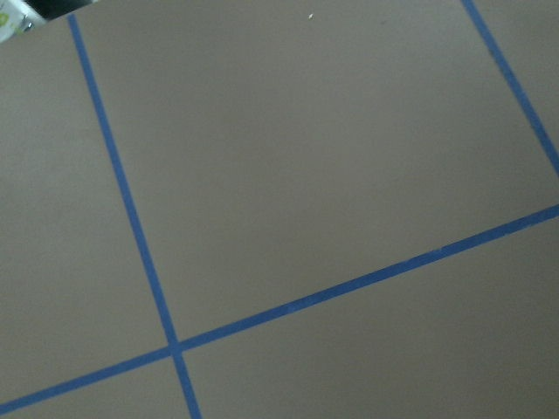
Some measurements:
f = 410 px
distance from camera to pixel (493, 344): 35.8 cm
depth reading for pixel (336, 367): 36.8 cm
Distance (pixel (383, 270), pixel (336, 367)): 9.8 cm
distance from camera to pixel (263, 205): 40.1 cm
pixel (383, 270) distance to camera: 37.8 cm
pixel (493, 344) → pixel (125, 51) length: 47.4 cm
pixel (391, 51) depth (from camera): 41.2 cm
